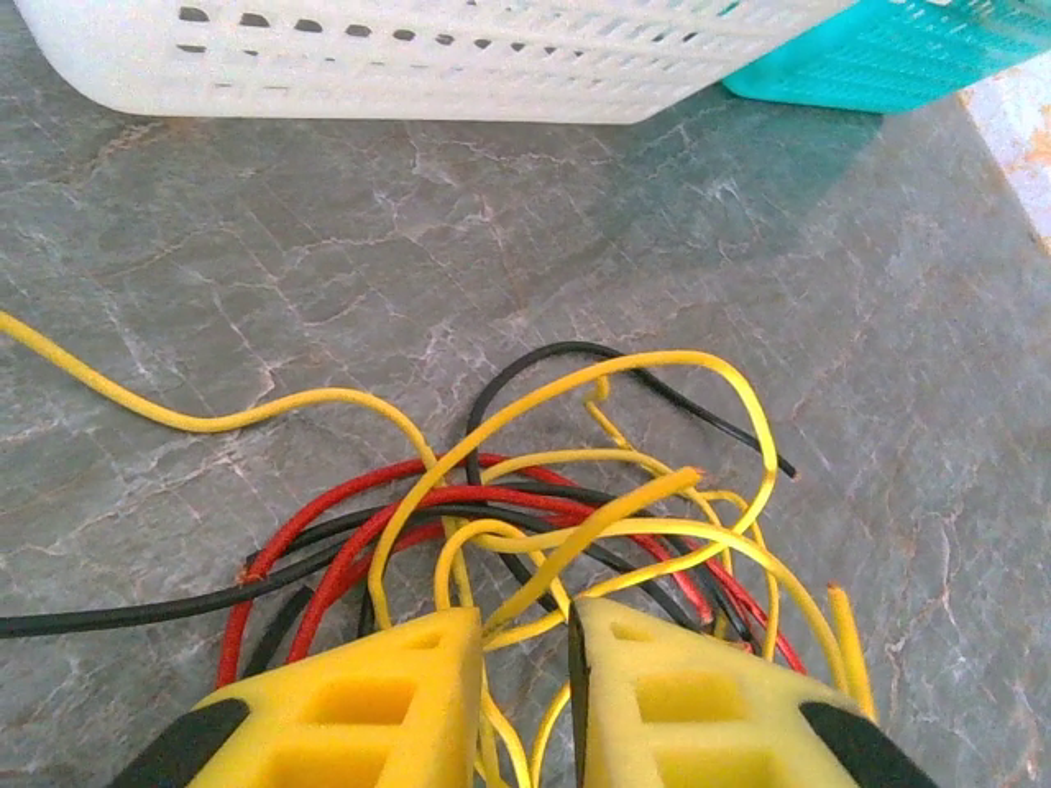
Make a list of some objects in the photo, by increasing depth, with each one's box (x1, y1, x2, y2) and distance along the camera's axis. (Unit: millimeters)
1. black wire: [0, 504, 693, 640]; 118 mm
2. black wire: [241, 586, 314, 678]; 129 mm
3. yellow wire: [478, 663, 506, 788]; 133 mm
4. yellow wire: [434, 519, 571, 621]; 135 mm
5. yellow wire: [481, 690, 530, 788]; 136 mm
6. yellow wire: [530, 683, 570, 788]; 153 mm
7. white plastic basket: [16, 0, 852, 123]; 179 mm
8. red wire: [708, 560, 806, 675]; 184 mm
9. black wire: [499, 481, 754, 642]; 185 mm
10. teal plastic basket: [724, 0, 1051, 113]; 289 mm

